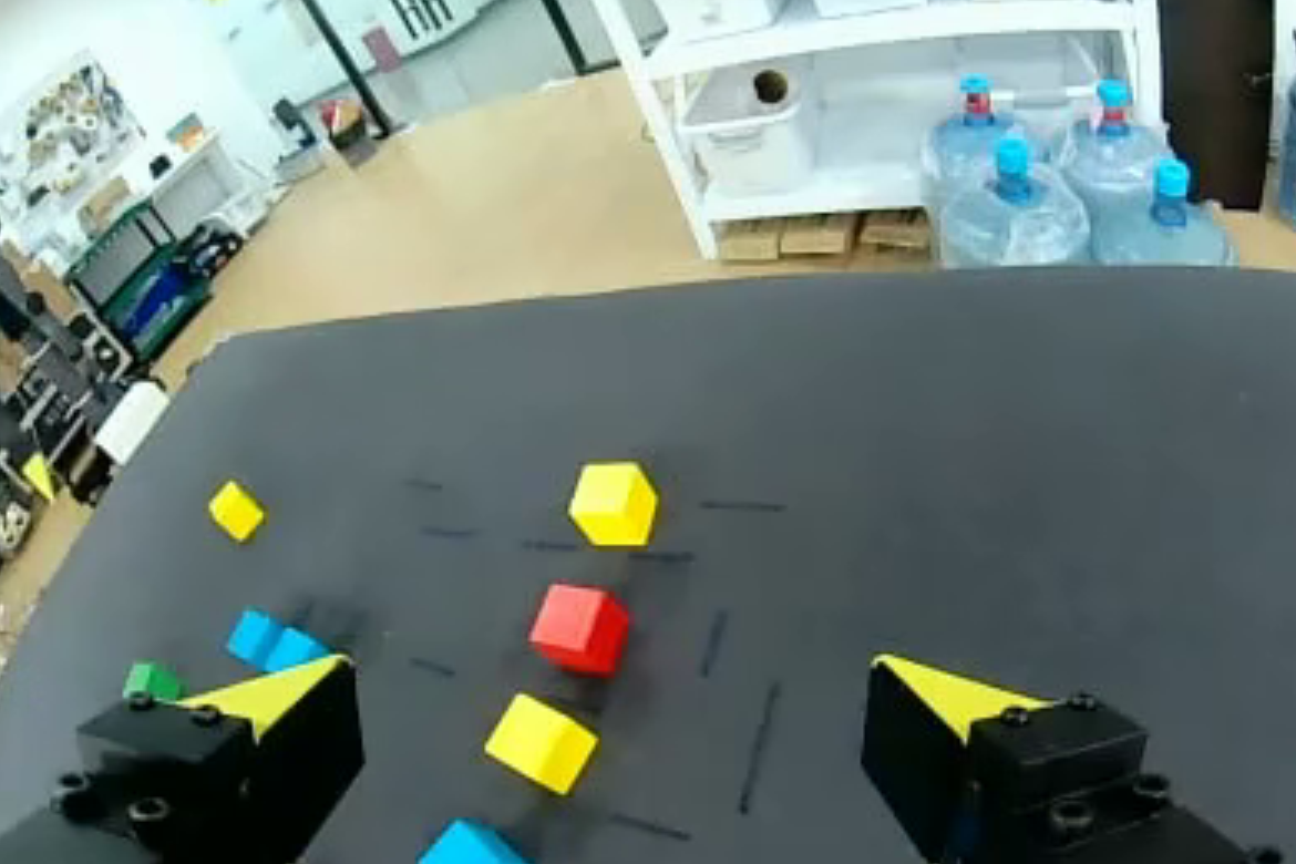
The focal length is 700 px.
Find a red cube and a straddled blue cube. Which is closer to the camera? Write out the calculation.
Red cube: at (583, 626), depth ≈ 29.7 cm
Straddled blue cube: at (470, 862), depth ≈ 23.5 cm
Depths: 23.5 < 29.7
Closer to the camera: straddled blue cube
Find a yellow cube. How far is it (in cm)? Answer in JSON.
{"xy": [536, 742], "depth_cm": 26.6}
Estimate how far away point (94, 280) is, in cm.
329.5
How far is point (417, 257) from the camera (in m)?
2.684
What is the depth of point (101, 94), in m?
3.325
